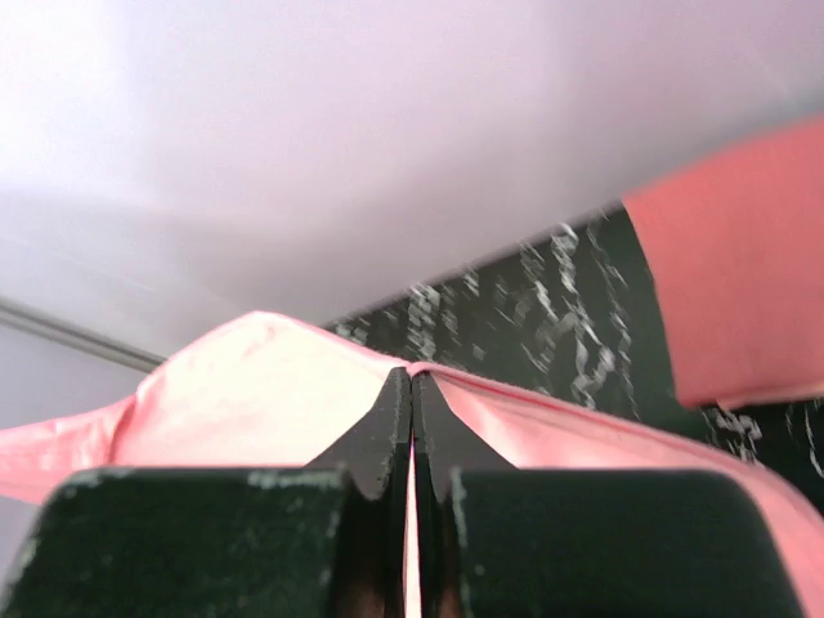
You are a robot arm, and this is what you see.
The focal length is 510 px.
(1) How far do I shift left or right to line up with the fabric at (x=730, y=228)? (Unit: cm) Round it. Return JSON. Use signs: + is left.
Solution: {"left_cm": -26}
(2) What is the depth gap between the gripper fingertips and the fabric at (x=730, y=228), along the approach direction only? (Unit: cm) Round it. Return JSON.
Solution: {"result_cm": 23}
